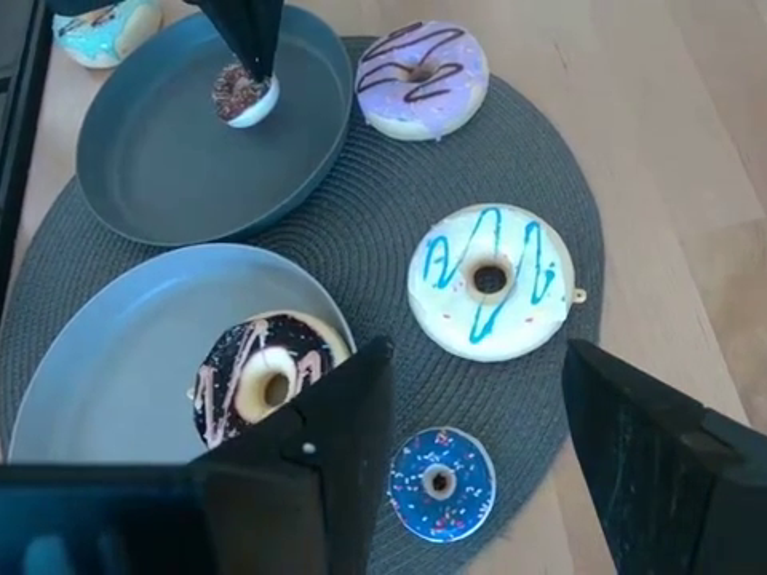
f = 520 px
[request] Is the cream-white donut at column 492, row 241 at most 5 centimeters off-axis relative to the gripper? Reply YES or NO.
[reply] YES
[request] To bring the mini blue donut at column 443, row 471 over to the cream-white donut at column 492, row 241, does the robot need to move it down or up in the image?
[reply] up
